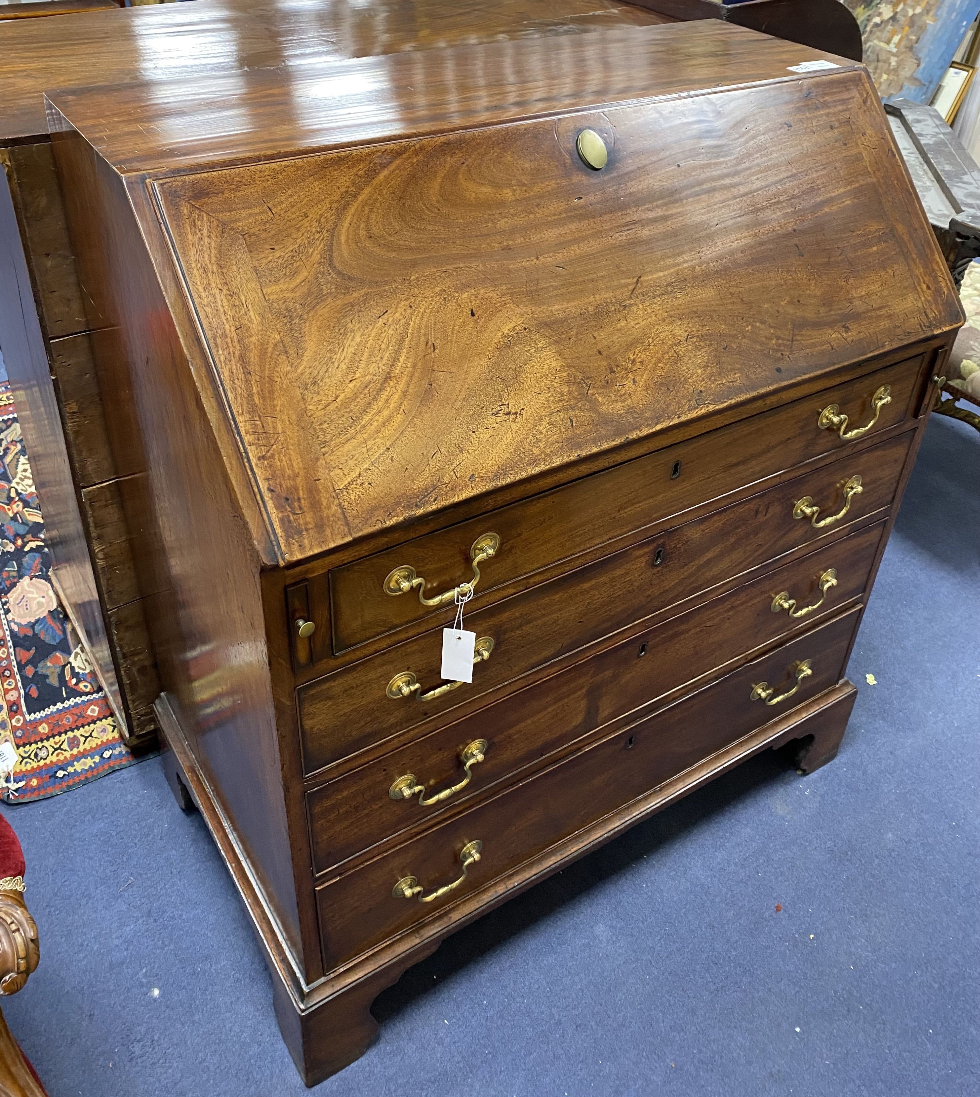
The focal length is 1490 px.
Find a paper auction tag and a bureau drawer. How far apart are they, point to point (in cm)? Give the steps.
Paper auction tag: at (458, 643), depth ≈ 144.5 cm
Bureau drawer: at (588, 605), depth ≈ 157.2 cm
Offset in the image plane ≈ 13.8 cm
Depth offset = 157.2 - 144.5 = 12.7 cm
Distance = sqrt(offset in the image plane^2 + depth offset^2) = sqrt(13.8^2 + 12.7^2) = 18.8 cm
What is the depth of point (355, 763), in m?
1.475
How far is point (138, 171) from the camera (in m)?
1.314
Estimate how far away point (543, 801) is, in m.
1.734
